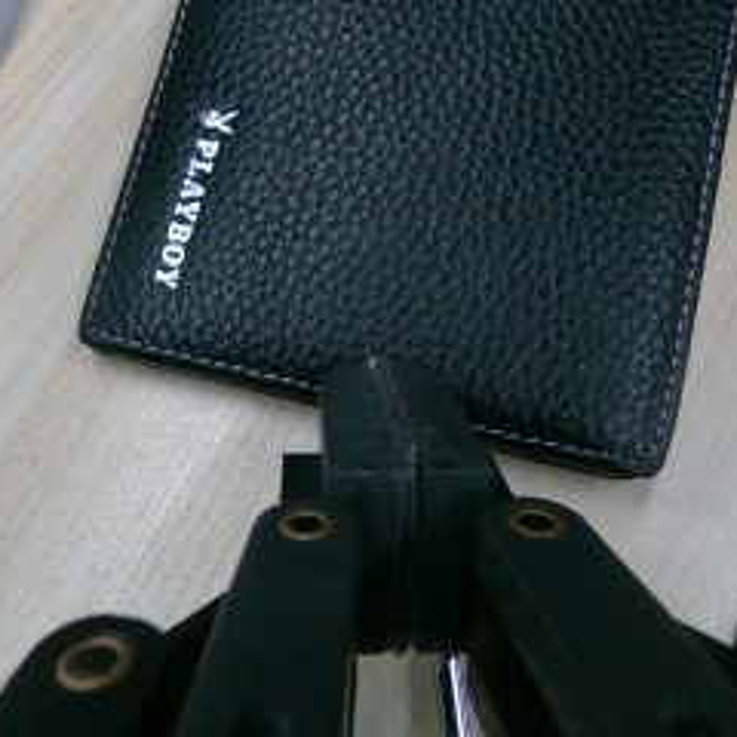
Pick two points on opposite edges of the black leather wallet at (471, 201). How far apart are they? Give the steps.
Real size ≈ 10.2 cm
Endpoints: (137, 144), (706, 242)
Apparent size = √((706 - 137)² + (242 - 144)²) = 577 px
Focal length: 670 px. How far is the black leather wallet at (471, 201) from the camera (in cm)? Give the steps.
Depth = focal length · real size / apparent size = 670 · 10.2 / 577 = 11.8 cm
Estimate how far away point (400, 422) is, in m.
0.084
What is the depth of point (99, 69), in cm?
14.3
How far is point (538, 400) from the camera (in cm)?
11.0
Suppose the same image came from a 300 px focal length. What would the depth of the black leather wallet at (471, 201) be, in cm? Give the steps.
Depth = focal length · real size / apparent size = 300 · 10.2 / 577 = 5.3 cm
